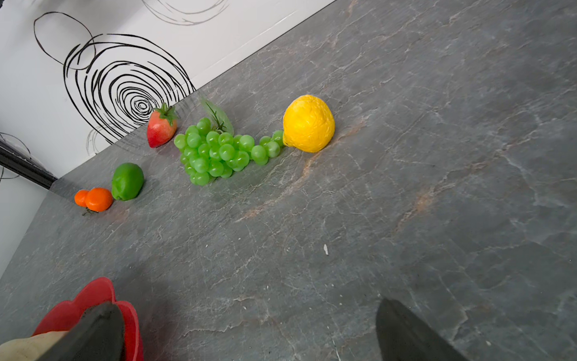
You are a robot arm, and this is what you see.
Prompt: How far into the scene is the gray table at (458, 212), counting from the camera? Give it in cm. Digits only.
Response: 21.9

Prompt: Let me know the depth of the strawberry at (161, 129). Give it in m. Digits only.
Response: 0.455

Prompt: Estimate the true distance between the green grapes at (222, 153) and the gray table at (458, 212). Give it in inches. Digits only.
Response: 8.7

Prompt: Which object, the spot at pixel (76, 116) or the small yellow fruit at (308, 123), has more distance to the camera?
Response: spot at pixel (76, 116)

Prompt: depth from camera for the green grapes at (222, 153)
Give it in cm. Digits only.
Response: 30.4

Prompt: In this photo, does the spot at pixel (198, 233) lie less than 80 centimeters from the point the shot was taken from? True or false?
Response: true

